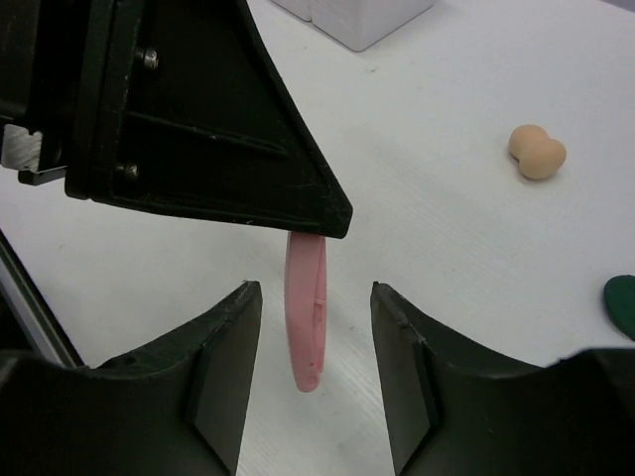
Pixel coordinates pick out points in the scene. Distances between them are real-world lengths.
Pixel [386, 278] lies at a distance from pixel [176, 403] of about 27.4 centimeters.
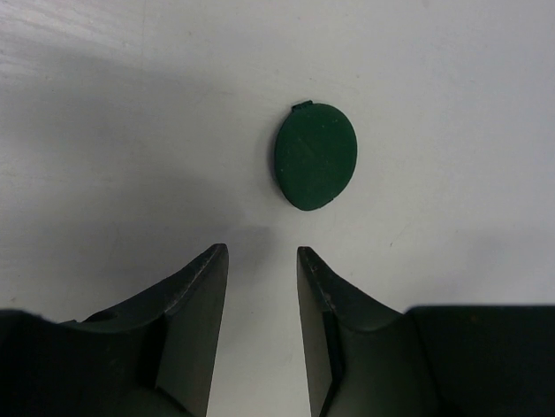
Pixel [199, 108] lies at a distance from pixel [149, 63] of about 2.4 centimeters.
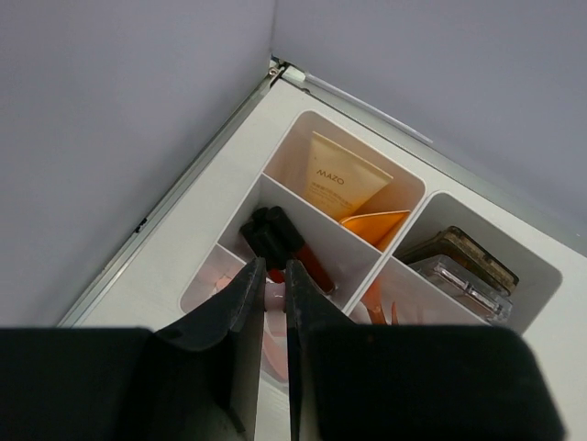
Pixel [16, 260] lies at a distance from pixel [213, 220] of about 15.3 centimeters.
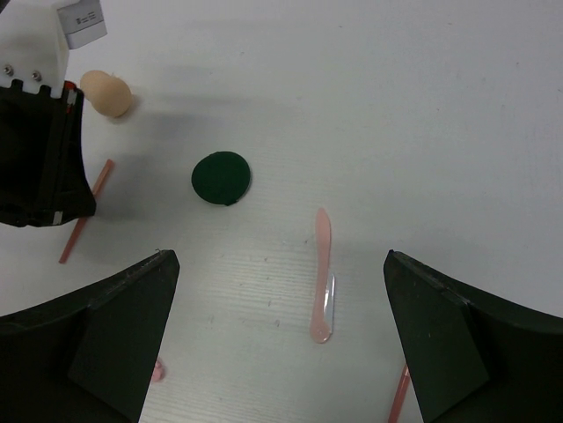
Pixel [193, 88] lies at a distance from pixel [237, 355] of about 25.5 centimeters.
